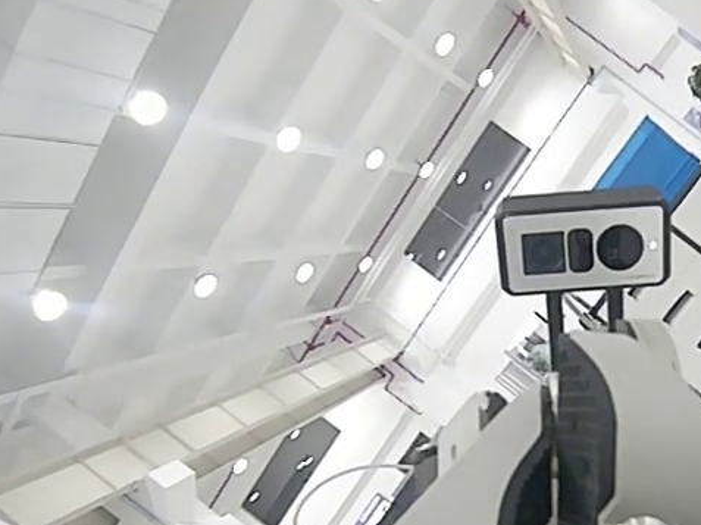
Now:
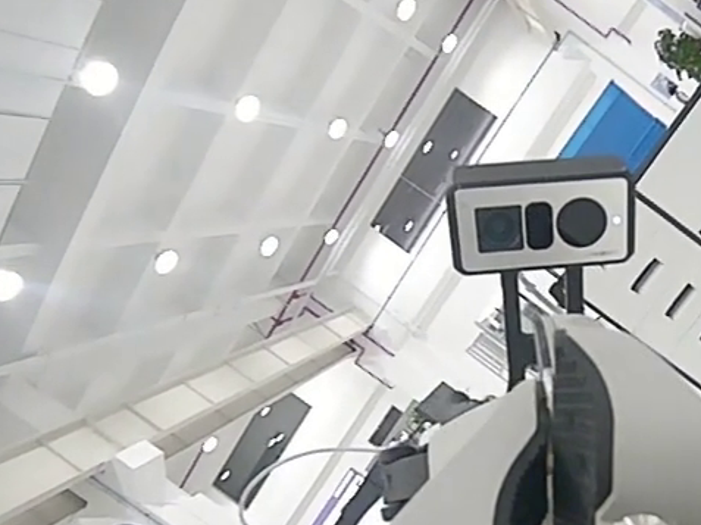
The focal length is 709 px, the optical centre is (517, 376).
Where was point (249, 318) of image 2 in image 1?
[283, 342]
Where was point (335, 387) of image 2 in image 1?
[365, 412]
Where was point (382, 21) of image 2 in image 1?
[421, 56]
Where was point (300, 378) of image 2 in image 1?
[330, 402]
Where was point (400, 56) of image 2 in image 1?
[437, 90]
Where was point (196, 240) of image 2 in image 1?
[234, 265]
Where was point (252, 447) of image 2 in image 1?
[281, 470]
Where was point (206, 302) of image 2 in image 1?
[241, 326]
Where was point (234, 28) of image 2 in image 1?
[277, 62]
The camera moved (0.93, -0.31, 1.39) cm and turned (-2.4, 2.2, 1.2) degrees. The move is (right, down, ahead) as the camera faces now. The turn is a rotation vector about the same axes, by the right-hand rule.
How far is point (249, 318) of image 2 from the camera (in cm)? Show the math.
Same point in image 1: (283, 342)
Lens distortion: small
Corrected for the turn = (283, 342) rotated by (2.4, -2.2, -1.2) degrees = (251, 317)
Disparity in x = 251 - 249 = 2 px, too small to triangulate
Estimated depth: about 673.6 cm
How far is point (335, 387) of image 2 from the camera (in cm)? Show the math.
Same point in image 1: (365, 412)
Lens distortion: small
Corrected for the turn = (365, 412) rotated by (2.4, -2.2, -1.2) degrees = (337, 386)
Disparity in x = 337 - 335 = 2 px, too small to triangulate
Estimated depth: about 673.9 cm
